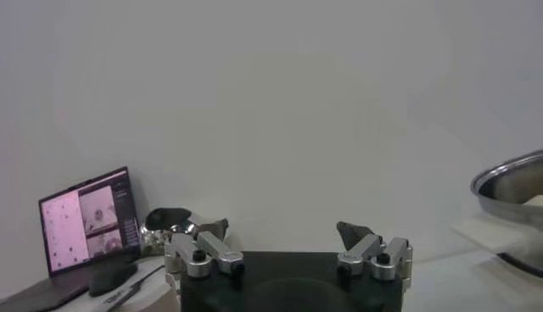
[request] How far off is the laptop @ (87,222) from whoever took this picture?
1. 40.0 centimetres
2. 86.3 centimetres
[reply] 2
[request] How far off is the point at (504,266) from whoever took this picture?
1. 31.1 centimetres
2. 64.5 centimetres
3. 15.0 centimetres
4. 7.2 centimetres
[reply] 1
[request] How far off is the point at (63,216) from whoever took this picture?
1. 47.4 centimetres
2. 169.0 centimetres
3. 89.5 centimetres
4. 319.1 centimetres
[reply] 3
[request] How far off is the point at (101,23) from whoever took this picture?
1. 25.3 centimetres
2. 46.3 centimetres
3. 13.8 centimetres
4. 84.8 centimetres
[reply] 4
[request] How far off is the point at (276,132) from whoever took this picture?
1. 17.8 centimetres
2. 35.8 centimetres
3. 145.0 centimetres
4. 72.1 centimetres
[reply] 4
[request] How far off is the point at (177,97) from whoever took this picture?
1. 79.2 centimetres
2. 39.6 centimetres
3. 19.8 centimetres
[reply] 1
